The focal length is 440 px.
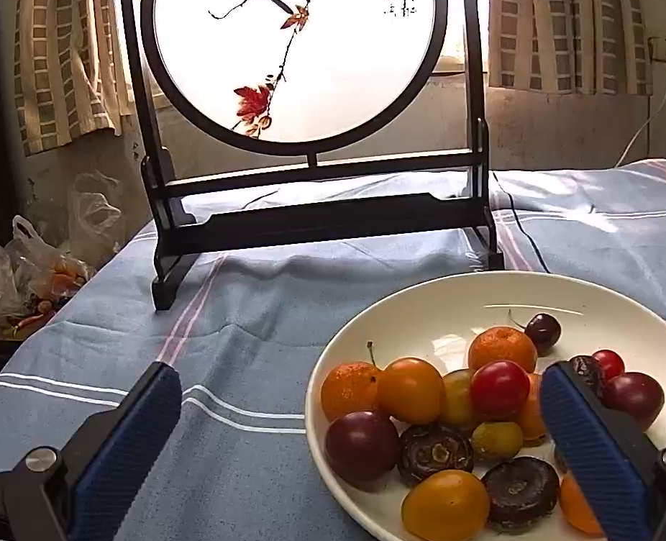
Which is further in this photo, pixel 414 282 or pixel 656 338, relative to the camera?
pixel 414 282

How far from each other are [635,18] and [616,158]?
41.6 cm

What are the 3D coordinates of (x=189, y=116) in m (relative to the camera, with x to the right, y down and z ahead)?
(-0.143, -0.149, 0.401)

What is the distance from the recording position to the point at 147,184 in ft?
1.398

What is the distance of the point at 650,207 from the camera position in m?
0.484

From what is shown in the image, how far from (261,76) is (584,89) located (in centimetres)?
79.8

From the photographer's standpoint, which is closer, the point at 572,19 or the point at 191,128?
the point at 572,19

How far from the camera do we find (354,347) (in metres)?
0.303

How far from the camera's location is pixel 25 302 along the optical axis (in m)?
0.968

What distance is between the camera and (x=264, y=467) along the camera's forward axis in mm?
248

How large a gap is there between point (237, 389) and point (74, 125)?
0.957 metres

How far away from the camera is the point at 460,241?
0.480 meters

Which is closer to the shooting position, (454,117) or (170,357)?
(170,357)

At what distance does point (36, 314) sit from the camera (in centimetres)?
96.1

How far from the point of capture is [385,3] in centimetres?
36.5

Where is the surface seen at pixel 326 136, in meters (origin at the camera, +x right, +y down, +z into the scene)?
(-0.008, -0.132, 0.422)

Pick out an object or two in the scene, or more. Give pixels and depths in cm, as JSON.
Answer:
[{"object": "white plate", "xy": [618, 304], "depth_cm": 28.5}]

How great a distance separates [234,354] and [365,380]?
13.0 centimetres
